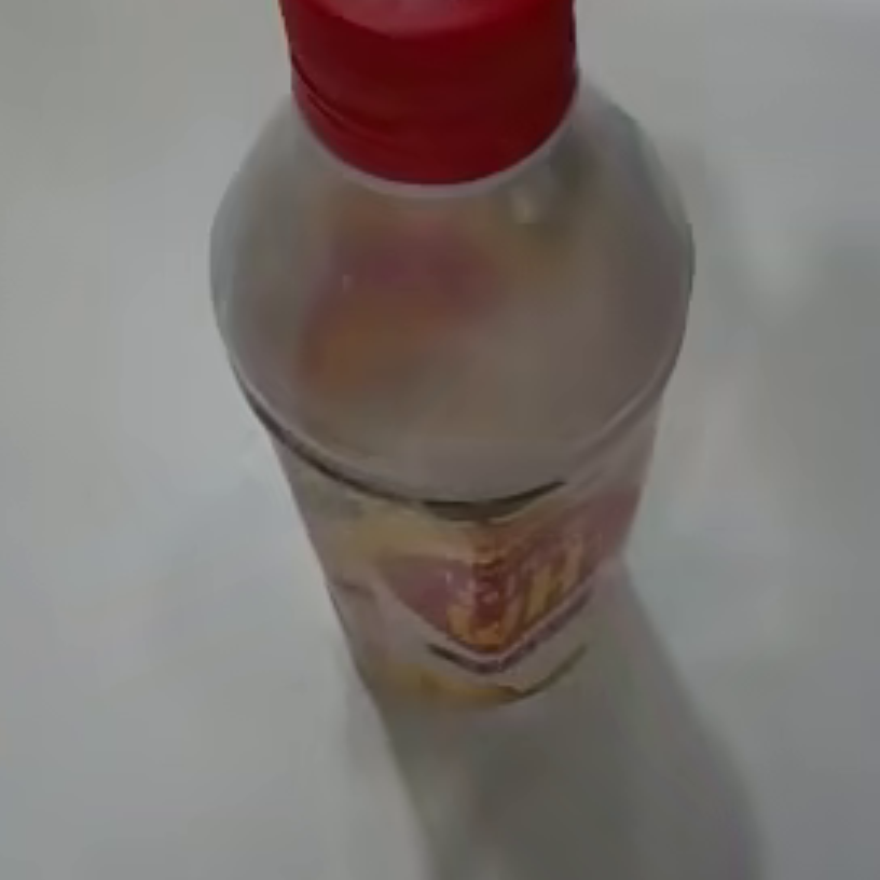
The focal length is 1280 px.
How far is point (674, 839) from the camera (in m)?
0.274
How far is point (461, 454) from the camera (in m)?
0.163
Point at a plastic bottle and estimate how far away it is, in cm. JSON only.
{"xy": [461, 315], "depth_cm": 15.1}
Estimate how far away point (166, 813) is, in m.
0.280
